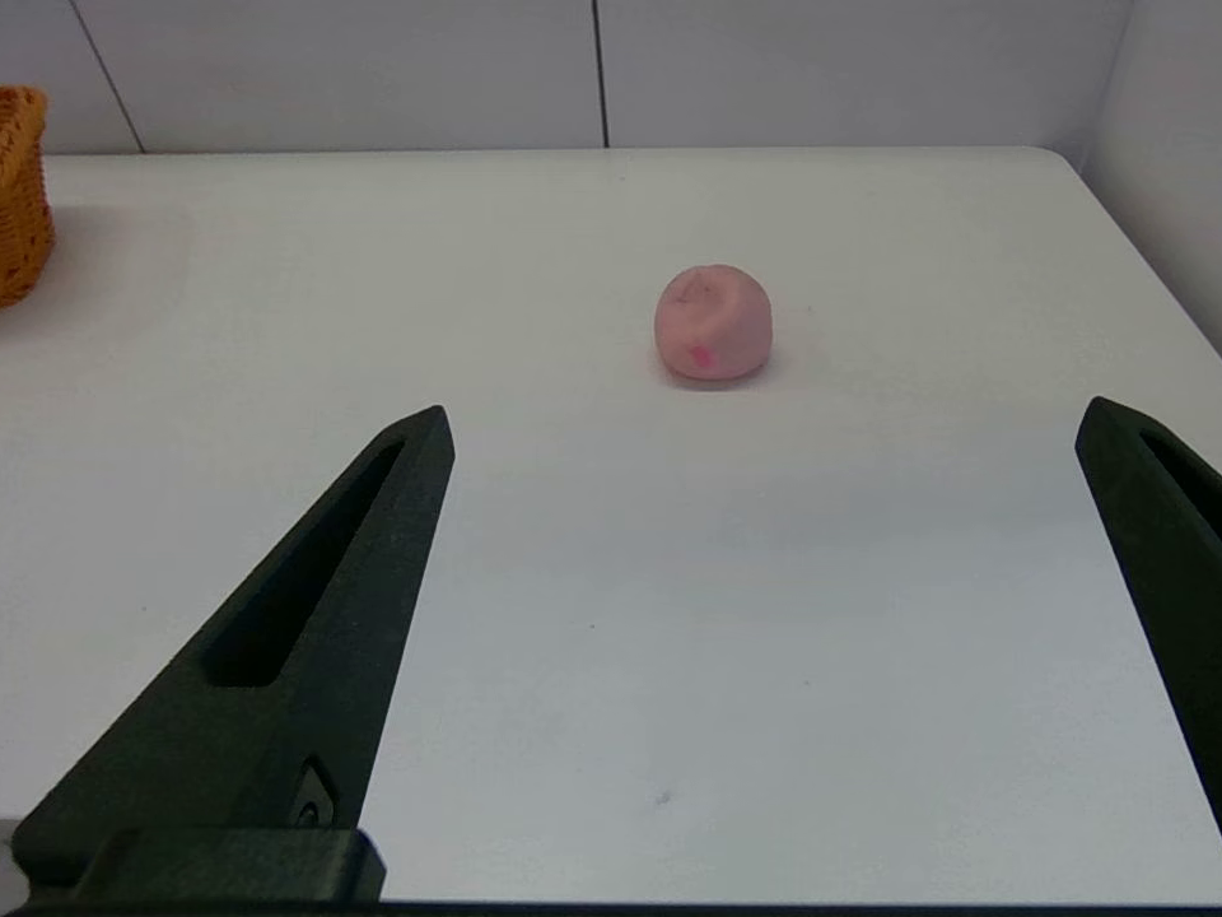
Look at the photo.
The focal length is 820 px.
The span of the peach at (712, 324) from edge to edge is six centimetres.
